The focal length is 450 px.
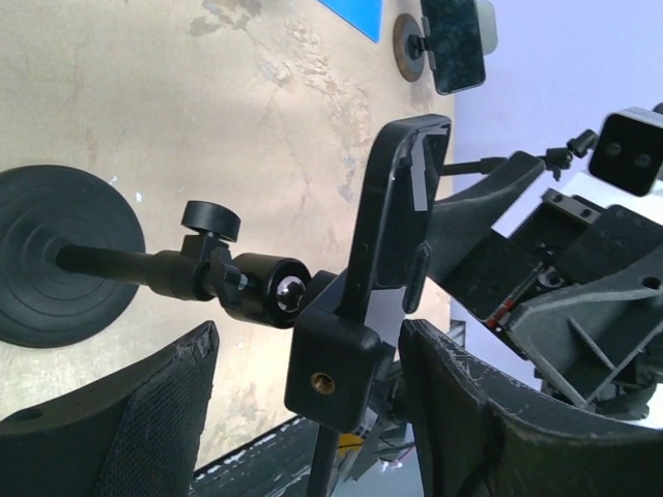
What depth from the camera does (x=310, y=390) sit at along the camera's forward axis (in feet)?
0.429

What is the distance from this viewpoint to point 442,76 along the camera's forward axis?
0.611 meters

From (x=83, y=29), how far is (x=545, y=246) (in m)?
0.320

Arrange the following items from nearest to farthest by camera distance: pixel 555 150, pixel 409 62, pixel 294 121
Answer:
pixel 294 121, pixel 555 150, pixel 409 62

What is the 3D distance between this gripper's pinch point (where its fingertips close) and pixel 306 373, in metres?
0.021

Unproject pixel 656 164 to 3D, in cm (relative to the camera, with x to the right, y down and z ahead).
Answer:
(17.9, -4.7, 24.0)

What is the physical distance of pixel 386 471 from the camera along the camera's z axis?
646 mm

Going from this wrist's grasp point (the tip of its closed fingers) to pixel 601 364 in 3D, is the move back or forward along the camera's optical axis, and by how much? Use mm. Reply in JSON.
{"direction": "forward", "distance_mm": 45}

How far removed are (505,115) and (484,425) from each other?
844mm

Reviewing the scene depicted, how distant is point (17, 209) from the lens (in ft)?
0.836

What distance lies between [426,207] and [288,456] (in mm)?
412

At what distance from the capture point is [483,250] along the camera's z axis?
10.55 inches

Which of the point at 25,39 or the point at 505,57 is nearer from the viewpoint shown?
the point at 25,39

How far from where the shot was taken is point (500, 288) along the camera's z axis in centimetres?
25.1

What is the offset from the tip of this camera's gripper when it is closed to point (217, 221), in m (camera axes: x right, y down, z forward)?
(-0.047, -0.039, 0.053)

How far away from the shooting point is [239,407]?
417 mm

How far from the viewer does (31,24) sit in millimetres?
268

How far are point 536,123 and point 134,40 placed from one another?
0.692 meters

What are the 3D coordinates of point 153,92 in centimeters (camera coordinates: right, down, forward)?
(-13.2, -11.6, 33.3)

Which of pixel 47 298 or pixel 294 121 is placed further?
pixel 294 121

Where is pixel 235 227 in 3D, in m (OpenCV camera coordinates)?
(-0.045, -0.010, 0.211)

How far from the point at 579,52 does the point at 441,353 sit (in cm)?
82.3

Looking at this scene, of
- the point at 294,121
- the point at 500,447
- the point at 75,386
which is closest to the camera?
the point at 500,447

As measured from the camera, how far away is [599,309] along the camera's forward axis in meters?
0.188

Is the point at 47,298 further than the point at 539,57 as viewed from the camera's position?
No

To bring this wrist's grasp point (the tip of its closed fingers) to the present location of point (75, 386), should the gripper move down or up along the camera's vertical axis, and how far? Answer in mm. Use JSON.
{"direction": "down", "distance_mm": 66}
